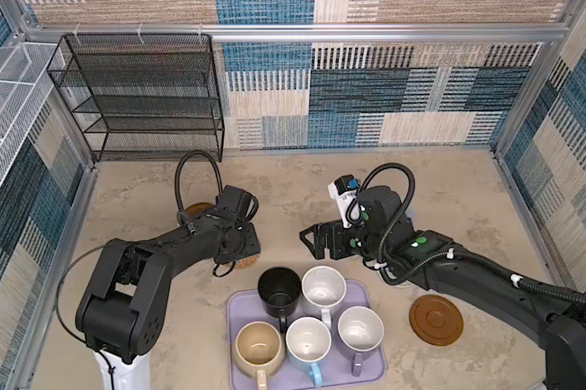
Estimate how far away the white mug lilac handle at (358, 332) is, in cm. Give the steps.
Real span ≈ 10.6 cm
Edges: (344, 356), (372, 308)
Span in the image = √((372 - 344)² + (356 - 308)²) = 56 px
Focal length ≈ 430 px
Depth = focal length × real span / span in the image = 430 × 10.6 / 56 = 81.4 cm
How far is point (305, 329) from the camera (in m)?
0.811
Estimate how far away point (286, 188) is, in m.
1.145
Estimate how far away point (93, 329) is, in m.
0.525
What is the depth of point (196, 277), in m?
0.998
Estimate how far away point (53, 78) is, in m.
0.880
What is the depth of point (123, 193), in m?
1.141
